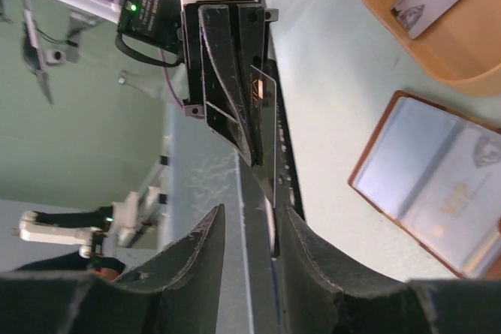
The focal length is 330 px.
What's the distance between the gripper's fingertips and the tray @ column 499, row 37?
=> I'd put it at 0.232 meters.
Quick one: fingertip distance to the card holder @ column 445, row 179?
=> About 0.174 meters from the card holder @ column 445, row 179.
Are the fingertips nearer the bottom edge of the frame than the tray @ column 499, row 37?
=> Yes.
